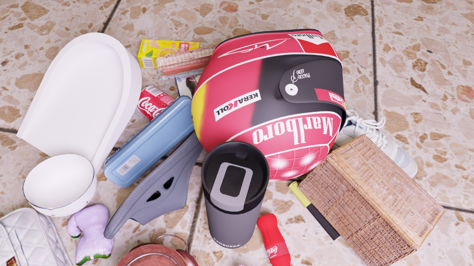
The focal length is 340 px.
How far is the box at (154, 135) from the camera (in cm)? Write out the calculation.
Opposite edges: (105, 176), (191, 102)
Actual size ≈ 21.4 cm
Apparent size = √((191 - 105)² + (176 - 102)²) = 113 px
Distance from the camera = focal length · actual size / apparent size = 340 · 21.4 / 113 = 64.4 cm
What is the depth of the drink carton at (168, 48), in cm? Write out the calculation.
Opposite edges: (140, 43), (199, 47)
Actual size ≈ 13.7 cm
Apparent size = √((199 - 140)² + (47 - 43)²) = 59 px
Distance from the camera = focal length · actual size / apparent size = 340 · 13.7 / 59 = 78.9 cm
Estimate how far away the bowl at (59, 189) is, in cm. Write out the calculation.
Opposite edges: (23, 185), (96, 185)
Actual size ≈ 12.8 cm
Apparent size = 96 - 23 = 73 px
Distance from the camera = focal length · actual size / apparent size = 340 · 12.8 / 73 = 59.6 cm
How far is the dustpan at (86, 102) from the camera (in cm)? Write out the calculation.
Opposite edges: (112, 36), (51, 157)
Actual size ≈ 26.2 cm
Apparent size = √((112 - 51)² + (157 - 36)²) = 136 px
Distance from the camera = focal length · actual size / apparent size = 340 · 26.2 / 136 = 65.5 cm
